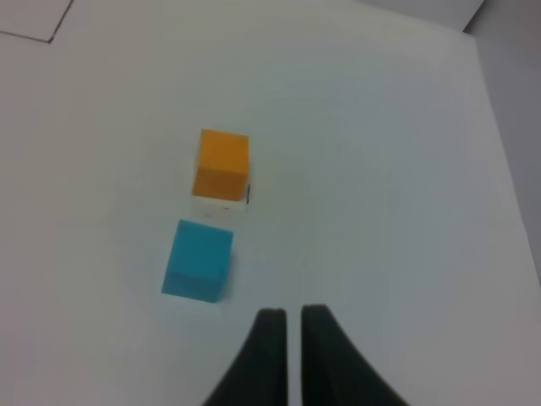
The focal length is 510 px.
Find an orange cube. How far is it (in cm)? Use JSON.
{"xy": [222, 164], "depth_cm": 40.7}
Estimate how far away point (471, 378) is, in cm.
40.9
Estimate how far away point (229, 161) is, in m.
0.410
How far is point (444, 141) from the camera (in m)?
0.577
